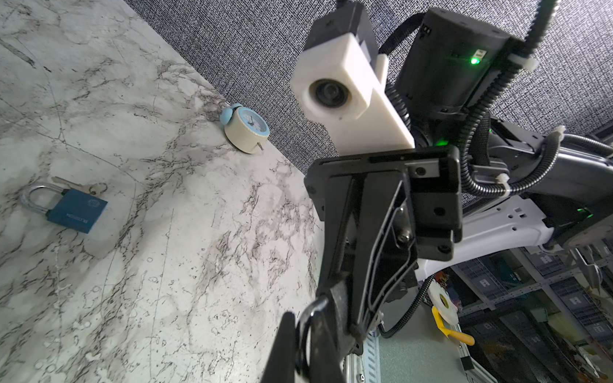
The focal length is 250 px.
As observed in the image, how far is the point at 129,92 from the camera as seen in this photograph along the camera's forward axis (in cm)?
38.6

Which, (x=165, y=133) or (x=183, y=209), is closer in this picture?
(x=183, y=209)

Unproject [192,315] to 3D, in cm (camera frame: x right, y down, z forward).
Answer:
(-12.9, 13.1, 27.9)

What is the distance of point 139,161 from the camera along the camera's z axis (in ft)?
1.095

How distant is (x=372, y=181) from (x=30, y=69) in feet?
1.423

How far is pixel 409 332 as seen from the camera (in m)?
0.579

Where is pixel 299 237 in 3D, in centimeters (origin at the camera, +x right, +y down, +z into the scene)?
(-1.4, 8.5, 49.0)

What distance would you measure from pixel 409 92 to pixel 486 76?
1.97 inches

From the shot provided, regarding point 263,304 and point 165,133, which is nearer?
point 263,304

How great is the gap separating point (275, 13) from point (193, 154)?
360 millimetres

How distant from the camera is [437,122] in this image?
198mm

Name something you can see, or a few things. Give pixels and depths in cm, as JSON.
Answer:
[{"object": "blue padlock", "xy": [76, 210], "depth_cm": 24.2}, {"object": "desk", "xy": [173, 272], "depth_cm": 28.8}, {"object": "alarm clock", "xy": [250, 128], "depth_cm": 47.9}]

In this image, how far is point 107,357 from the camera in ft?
0.699

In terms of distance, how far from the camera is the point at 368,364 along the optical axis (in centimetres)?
42.7

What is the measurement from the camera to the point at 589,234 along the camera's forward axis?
33.3 cm

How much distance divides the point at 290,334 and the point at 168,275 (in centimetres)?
26.1

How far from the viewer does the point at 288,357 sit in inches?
2.74
